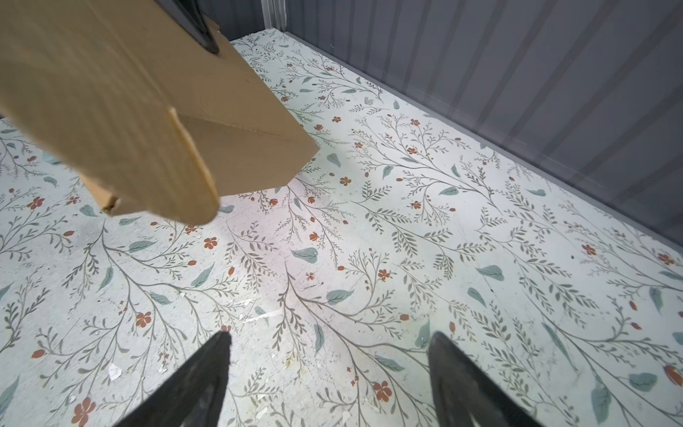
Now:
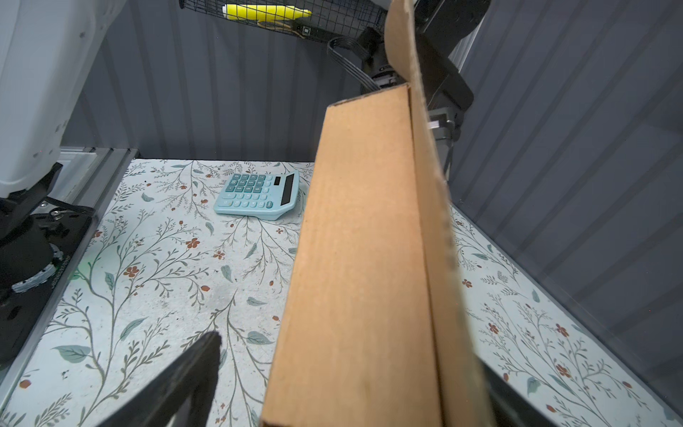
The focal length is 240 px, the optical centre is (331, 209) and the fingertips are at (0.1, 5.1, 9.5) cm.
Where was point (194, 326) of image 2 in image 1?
[69, 266]
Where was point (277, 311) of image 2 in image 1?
[153, 218]
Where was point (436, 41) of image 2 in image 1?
out of view
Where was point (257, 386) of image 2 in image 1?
[150, 276]
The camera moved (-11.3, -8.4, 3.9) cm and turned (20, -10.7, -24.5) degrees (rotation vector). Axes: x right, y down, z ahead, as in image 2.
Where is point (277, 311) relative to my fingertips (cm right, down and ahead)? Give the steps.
Match in image 1: (153, 218)
Lens distortion: small, but non-square pixels can throw off triangulation
Depth ≈ 31.2 cm
Right of the camera ≈ -7.0 cm
Down from the camera ≈ 12.3 cm
From the fingertips = (right, down, depth) - fingertips = (-7.0, 12.3, 31.2) - (0.1, 5.1, 9.5) = (-7.1, 7.2, 21.7) cm
Between the fingers? no
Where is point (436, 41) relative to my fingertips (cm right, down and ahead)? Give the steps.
Match in image 1: out of view, so can't triangulate
Depth ≈ 19.4 cm
Right of the camera ≈ 8.6 cm
Down from the camera ≈ -12.7 cm
From the fingertips = (right, down, depth) - fingertips = (8.6, -12.7, 19.4) - (0.1, 5.1, 9.5) = (8.5, -17.8, 9.9) cm
Between the fingers? no
